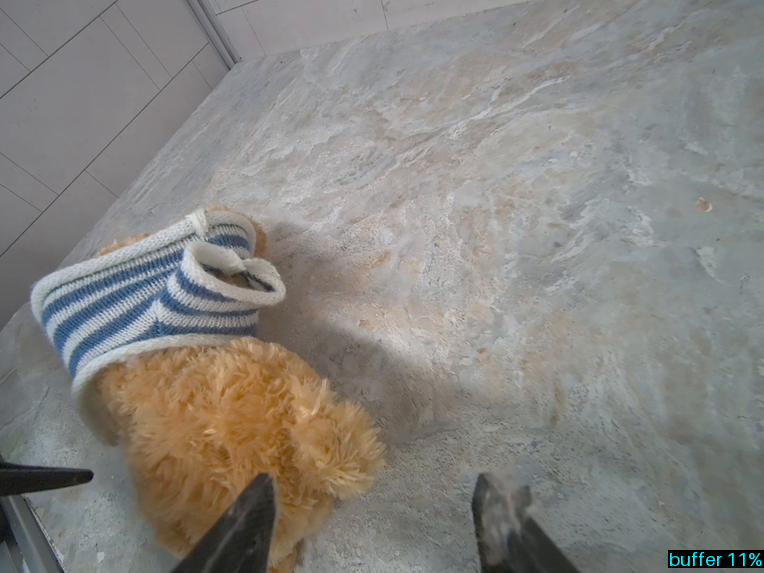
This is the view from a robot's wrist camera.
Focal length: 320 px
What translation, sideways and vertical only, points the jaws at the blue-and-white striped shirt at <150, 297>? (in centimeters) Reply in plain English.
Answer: 11.8 centimeters left and 1.2 centimeters up should do it.
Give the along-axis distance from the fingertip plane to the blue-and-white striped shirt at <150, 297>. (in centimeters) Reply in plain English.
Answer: Approximately 10.1 centimeters.
